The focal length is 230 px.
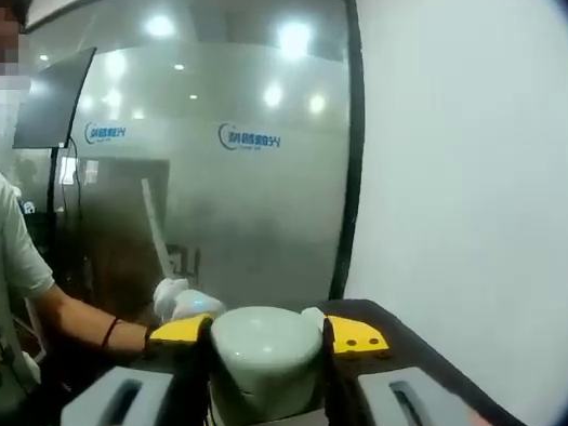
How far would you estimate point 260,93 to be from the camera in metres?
0.837

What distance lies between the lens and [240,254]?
2.960 feet

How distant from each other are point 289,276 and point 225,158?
0.552 meters

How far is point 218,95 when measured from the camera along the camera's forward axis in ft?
2.650

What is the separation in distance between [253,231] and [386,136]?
626 mm

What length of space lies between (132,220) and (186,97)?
21.91 inches

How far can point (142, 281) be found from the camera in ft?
2.750

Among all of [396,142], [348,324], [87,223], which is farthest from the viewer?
[87,223]

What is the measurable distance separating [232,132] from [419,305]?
0.866 meters

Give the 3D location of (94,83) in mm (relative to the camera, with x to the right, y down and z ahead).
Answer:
(-891, -626, 672)

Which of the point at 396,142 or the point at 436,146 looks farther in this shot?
the point at 396,142

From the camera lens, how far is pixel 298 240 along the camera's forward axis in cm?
93.7

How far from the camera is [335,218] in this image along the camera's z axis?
3.136 feet

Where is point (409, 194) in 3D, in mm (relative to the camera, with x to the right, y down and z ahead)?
(378, -56, 612)

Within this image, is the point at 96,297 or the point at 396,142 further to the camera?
the point at 96,297

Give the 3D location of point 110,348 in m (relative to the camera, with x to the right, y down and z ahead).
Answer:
(-0.273, 0.221, 0.238)

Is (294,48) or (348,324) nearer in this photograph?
(348,324)

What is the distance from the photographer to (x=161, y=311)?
0.659 ft

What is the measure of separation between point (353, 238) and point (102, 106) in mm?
1275

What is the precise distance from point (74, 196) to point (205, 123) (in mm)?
719

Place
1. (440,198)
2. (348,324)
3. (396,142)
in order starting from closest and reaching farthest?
(348,324)
(440,198)
(396,142)

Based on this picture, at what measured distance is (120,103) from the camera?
724 millimetres

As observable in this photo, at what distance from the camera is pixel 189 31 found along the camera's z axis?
0.739 meters
